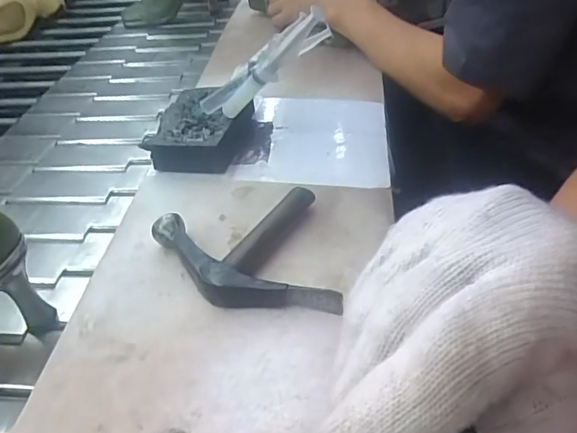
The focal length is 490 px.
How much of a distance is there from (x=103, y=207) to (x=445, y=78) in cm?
43.0

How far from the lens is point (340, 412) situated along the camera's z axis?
0.14m

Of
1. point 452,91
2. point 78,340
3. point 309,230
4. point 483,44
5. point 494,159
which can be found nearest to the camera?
point 78,340

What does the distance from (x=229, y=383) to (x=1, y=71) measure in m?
0.85

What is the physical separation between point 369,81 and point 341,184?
11.32 inches

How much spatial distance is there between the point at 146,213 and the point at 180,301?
116 millimetres

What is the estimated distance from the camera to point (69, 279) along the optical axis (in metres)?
0.49

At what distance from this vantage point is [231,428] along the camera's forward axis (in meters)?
0.30

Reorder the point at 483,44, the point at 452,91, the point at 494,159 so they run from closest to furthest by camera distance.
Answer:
the point at 483,44
the point at 452,91
the point at 494,159

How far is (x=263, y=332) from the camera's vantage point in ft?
1.16

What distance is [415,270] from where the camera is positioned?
16.3cm

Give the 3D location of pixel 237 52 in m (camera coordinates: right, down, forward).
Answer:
(-0.083, -0.268, 0.812)

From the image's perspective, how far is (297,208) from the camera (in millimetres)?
432

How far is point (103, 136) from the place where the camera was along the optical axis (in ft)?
2.32

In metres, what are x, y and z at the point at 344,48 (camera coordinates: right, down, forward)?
(0.081, -0.242, 0.712)

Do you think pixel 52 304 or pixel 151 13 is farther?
pixel 151 13

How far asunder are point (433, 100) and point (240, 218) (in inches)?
12.66

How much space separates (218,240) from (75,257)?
0.570ft

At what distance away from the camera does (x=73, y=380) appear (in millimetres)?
335

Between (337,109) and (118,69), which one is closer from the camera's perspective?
(337,109)

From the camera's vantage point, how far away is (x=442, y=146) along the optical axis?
674 millimetres

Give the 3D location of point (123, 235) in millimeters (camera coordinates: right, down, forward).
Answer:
(-149, 17, 450)
